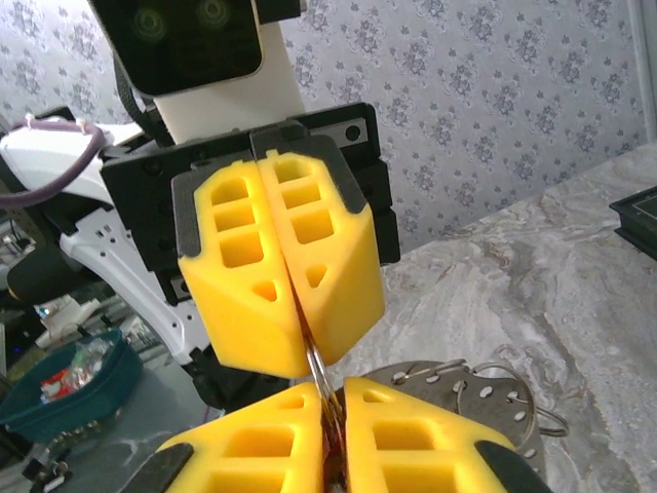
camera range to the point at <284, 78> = 5.7 in
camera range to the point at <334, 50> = 25.4 in
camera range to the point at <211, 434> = 2.6 in
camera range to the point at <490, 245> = 24.9 in
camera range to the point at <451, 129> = 27.8 in
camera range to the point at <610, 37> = 25.7 in
